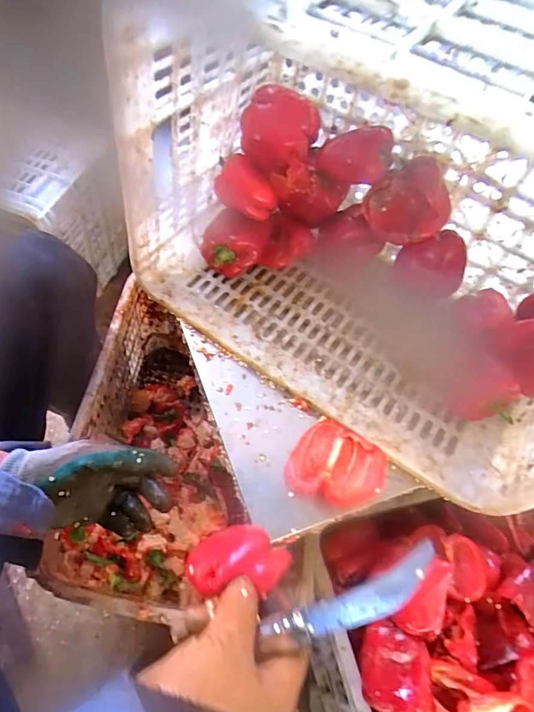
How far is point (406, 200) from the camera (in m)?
0.483
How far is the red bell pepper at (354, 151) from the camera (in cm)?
50.5
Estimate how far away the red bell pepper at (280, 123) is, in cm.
51.4
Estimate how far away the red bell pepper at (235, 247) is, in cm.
57.9
